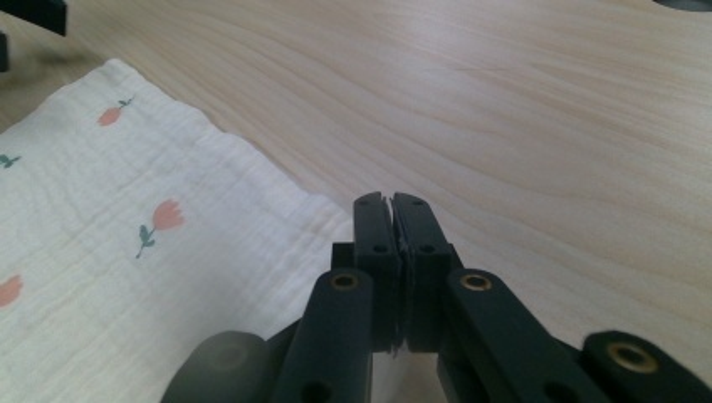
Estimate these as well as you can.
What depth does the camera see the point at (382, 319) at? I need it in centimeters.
7.9 centimeters
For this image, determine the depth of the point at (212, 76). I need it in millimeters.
222 millimeters
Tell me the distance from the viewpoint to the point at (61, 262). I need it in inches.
6.5 inches
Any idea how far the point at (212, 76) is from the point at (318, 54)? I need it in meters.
0.067 meters
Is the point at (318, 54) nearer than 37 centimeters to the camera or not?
yep
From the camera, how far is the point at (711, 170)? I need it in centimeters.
13.1 centimeters
